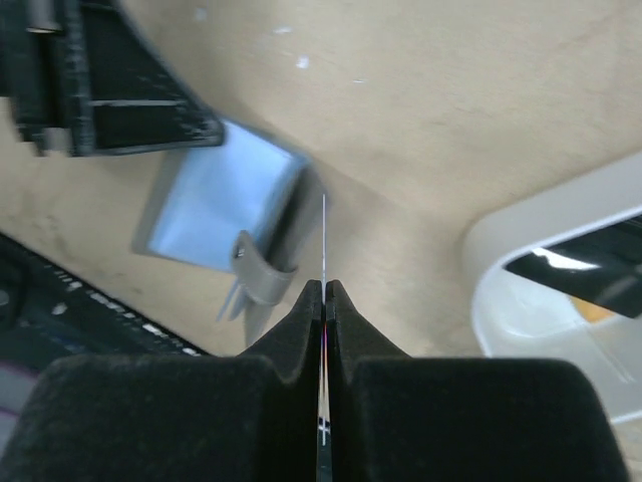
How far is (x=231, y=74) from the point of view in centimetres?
25.1

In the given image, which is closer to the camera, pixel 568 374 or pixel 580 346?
pixel 568 374

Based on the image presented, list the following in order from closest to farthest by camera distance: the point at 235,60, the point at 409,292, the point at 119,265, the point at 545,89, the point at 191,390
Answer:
the point at 191,390 → the point at 545,89 → the point at 235,60 → the point at 409,292 → the point at 119,265

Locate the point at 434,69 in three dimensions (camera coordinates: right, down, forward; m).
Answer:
(0.063, -0.103, 0.229)

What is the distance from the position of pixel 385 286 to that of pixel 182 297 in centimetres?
16.1

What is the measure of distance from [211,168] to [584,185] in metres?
0.22

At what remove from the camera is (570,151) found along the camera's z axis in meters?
0.23

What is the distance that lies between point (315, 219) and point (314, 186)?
0.075 feet

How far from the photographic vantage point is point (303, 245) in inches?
10.97

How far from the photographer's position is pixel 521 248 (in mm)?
190

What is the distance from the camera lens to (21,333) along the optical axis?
34.7 cm

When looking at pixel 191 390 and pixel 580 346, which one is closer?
pixel 191 390

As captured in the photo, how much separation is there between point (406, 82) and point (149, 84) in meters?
0.14

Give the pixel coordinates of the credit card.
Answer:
[324, 241]

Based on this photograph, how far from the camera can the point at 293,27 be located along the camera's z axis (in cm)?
23.5

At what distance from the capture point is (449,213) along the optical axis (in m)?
0.25

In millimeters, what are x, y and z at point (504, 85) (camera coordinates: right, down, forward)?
(102, -92, 225)

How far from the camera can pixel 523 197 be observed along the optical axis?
0.24 m
